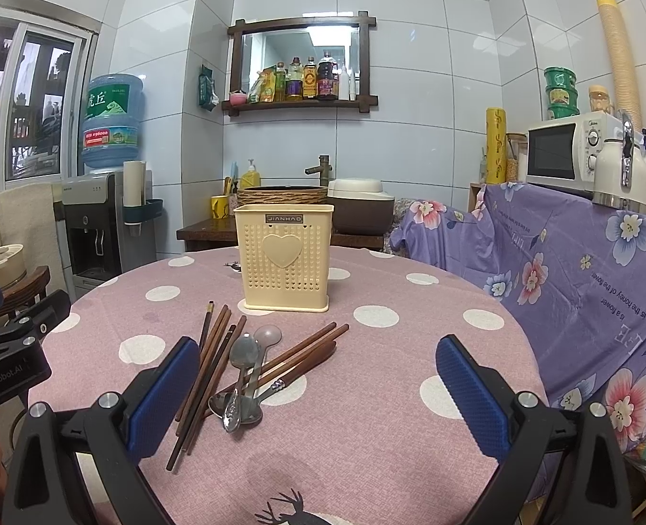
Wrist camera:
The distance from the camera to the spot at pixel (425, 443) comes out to 8.0 inches.
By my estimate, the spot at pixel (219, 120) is 51.0 inches from the camera.
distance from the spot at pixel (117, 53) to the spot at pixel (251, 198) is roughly 43.0 inches
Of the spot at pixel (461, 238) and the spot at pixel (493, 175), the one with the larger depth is the spot at pixel (493, 175).
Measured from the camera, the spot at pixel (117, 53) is 35.0 inches away.
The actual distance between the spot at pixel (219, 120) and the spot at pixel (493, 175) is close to 52.9 inches.
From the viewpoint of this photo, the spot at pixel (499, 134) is 40.6 inches away.
